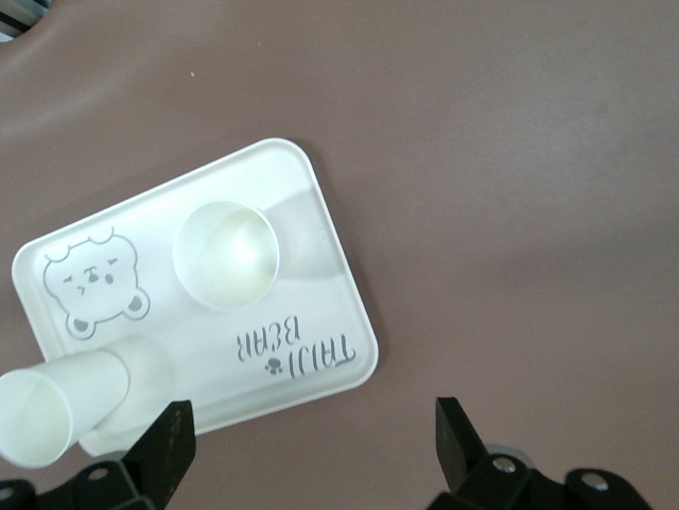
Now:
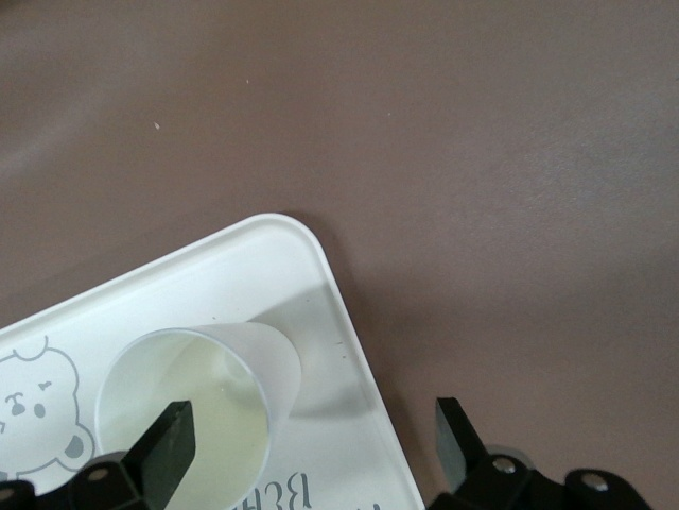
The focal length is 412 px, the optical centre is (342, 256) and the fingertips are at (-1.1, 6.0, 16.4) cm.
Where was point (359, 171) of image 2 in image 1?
[338, 110]
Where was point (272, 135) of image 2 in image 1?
[277, 83]
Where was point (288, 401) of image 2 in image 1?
[285, 268]
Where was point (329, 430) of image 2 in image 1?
[313, 287]
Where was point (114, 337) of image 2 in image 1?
[162, 226]
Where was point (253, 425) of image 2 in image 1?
[262, 281]
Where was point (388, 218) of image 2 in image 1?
[357, 144]
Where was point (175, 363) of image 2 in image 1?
[213, 235]
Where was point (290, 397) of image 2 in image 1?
[287, 266]
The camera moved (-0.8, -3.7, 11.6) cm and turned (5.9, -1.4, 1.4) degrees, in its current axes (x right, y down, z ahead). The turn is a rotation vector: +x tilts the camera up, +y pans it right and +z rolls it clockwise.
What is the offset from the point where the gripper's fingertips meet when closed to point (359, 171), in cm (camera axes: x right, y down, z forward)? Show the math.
Match in image 1: (338, 110)
Lens distortion: small
Without the rotation = (338, 110) rotated by (-5.9, 1.4, -1.4) degrees = (345, 156)
Disparity in y = 156 - 171 = -15 px
Pixels from centre = 156 - 256 = -100 px
Depth = (focal length × move down - pixels from centre × move ahead) / disparity = (412 × (-3.7) - (-100) × 11.6) / (-15) = (-1524.4 - (-1160)) / (-15) = -364.4 / (-15) = 24.3 cm
Right of the camera = (x - centre x) × depth / focal length = (359 - 342) × 24.3 / 412 = 1.0 cm
Down from the camera = (y - centre y) × depth / focal length = (171 - 256) × 24.3 / 412 = -5.0 cm
Offset = (right, down, depth) - fingertips = (1.0, -5.0, 24.3) - (-1.1, 6.0, 16.4) = (2.1, -11.0, 7.9) cm
Between the fingers? no
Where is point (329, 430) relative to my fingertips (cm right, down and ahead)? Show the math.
Match in image 1: (313, 287)
Lens distortion: small
Without the rotation = (313, 287) rotated by (-5.9, 1.4, -1.4) degrees = (324, 331)
Disparity in y = 331 - 430 = -99 px
Pixels from centre = 331 - 256 = 75 px
Depth = (focal length × move down - pixels from centre × move ahead) / disparity = (412 × (-3.7) - 75 × 11.6) / (-99) = (-1524.4 - 870) / (-99) = -2394.4 / (-99) = 24.2 cm
Right of the camera = (x - centre x) × depth / focal length = (329 - 342) × 24.2 / 412 = -0.8 cm
Down from the camera = (y - centre y) × depth / focal length = (430 - 256) × 24.2 / 412 = 10.2 cm
Offset = (right, down, depth) - fingertips = (-0.8, 10.2, 24.2) - (-1.1, 6.0, 16.4) = (0.3, 4.2, 7.8) cm
Between the fingers? no
